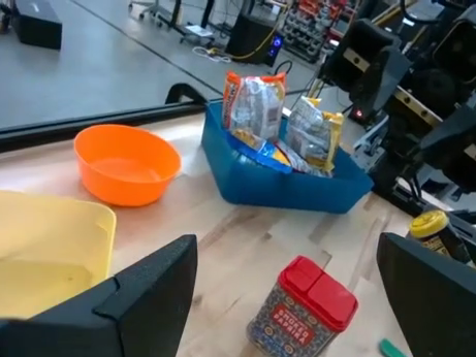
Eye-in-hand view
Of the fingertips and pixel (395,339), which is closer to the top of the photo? The fingertips.
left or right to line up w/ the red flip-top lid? Right.
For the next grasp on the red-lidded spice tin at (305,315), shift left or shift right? Right.
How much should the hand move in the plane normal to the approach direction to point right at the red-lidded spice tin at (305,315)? Right 1.0 inches and down 5.1 inches.
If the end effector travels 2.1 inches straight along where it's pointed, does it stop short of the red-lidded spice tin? Yes.
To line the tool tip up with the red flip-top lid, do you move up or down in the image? Down.
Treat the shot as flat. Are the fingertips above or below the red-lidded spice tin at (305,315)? Above.
